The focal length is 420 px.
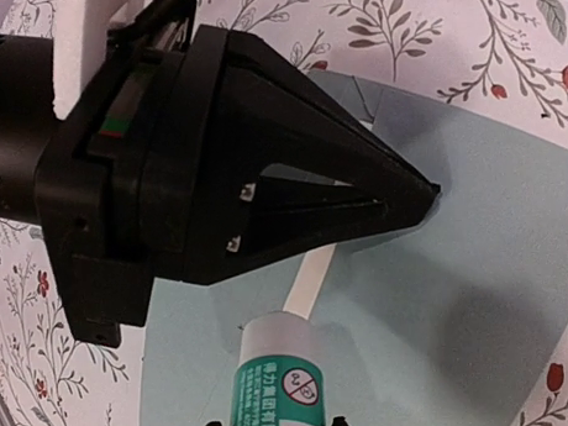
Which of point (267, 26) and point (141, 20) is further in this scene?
point (267, 26)

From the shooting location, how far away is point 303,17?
0.180 metres

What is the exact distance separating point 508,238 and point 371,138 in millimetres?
58

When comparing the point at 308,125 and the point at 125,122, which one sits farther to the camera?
the point at 308,125

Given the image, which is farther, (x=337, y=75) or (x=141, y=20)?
(x=337, y=75)

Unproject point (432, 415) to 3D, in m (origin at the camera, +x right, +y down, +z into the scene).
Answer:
(0.052, 0.070, 0.129)

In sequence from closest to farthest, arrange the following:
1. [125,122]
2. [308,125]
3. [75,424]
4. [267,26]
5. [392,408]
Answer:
[125,122], [308,125], [392,408], [267,26], [75,424]

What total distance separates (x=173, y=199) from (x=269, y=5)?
0.518 ft

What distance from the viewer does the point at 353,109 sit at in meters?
0.160

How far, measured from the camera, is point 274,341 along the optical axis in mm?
96

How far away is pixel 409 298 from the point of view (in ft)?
0.460

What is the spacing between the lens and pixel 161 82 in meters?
0.085

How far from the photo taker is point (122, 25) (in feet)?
0.307

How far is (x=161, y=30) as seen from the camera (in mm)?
103

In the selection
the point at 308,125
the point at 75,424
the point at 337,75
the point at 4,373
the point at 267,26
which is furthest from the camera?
the point at 4,373

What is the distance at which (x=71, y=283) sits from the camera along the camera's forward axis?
81mm

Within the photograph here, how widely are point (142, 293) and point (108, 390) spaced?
0.550 feet

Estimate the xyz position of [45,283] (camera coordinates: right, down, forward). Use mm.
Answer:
(-165, 48, 257)

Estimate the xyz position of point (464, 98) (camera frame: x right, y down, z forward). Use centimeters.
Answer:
(6.6, -4.2, 14.0)

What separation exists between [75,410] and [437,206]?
9.46 inches

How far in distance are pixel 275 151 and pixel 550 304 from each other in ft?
0.329

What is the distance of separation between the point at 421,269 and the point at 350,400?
5.5 centimetres

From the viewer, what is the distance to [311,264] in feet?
0.525
